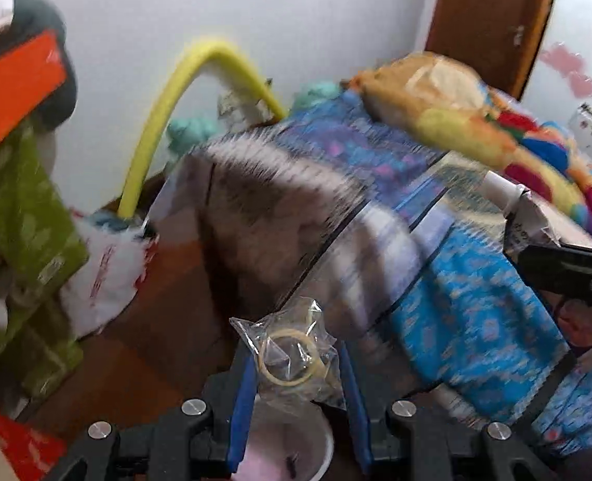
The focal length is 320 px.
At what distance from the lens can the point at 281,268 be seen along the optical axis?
0.431m

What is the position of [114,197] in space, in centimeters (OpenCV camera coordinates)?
(-62.1, -16.0, 96.2)

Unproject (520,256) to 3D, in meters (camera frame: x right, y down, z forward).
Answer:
(0.096, 0.005, 0.112)

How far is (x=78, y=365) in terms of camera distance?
636mm

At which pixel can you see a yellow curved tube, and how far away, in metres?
(162, 108), 0.916 metres

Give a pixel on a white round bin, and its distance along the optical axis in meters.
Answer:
(315, 468), 0.435 meters

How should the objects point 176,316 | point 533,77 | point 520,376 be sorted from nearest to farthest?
point 520,376 → point 176,316 → point 533,77

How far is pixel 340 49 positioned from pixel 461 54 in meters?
1.472

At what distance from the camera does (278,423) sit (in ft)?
1.936

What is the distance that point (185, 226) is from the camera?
566 mm

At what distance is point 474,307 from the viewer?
1.134ft

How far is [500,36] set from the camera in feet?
6.192

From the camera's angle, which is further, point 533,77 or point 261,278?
point 533,77

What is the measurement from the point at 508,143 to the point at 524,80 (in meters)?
1.737

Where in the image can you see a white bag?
(108, 271)

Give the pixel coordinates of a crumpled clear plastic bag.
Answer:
(292,354)

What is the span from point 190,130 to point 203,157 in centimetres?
45.8

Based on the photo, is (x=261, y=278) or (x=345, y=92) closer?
(x=261, y=278)

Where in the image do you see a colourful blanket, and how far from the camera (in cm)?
[534,141], 63.3 cm

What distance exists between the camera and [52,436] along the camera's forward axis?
1.601ft

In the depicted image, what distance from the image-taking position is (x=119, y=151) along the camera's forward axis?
0.894 meters

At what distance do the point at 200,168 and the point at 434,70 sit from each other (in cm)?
72.2
